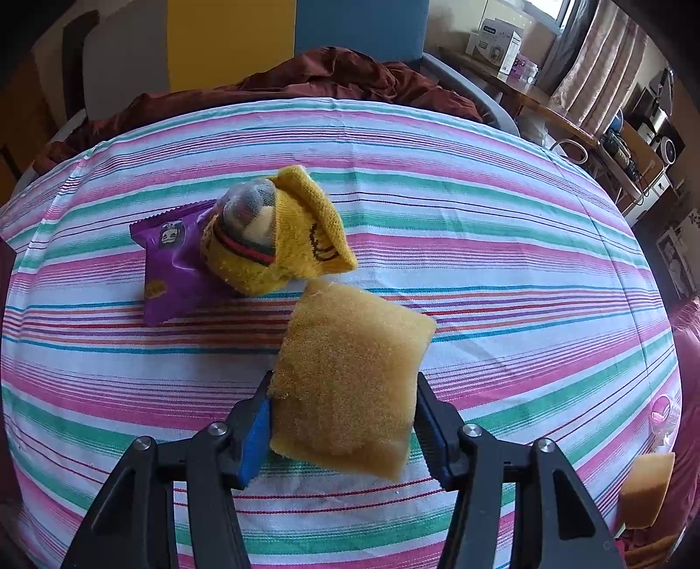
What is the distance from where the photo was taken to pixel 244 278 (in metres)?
0.113

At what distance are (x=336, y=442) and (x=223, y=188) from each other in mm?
181

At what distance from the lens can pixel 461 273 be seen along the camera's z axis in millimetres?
162

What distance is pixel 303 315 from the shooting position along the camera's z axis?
0.105 metres

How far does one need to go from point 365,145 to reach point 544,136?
33.12 inches

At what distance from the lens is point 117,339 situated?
11.5cm

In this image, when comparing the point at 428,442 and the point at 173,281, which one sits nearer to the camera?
the point at 428,442

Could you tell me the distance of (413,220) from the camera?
177mm

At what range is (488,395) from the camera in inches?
5.04

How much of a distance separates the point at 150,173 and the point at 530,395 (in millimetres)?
338

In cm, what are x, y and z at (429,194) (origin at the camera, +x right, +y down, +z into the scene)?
(6.7, -8.7, 19.1)

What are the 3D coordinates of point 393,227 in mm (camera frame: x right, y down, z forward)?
(33, -52, 172)

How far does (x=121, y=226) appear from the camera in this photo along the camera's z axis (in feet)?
0.486

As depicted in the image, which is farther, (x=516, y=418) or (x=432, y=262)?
(x=432, y=262)

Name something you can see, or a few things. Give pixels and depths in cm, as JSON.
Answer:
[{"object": "purple snack packet", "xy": [175, 267], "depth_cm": 11.0}, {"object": "yellow sponge", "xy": [350, 377], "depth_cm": 9.3}, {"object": "striped cloth", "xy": [481, 210], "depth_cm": 19.3}]

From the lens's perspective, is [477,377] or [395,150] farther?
[395,150]

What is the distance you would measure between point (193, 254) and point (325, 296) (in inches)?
2.73

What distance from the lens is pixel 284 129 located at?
0.211 metres
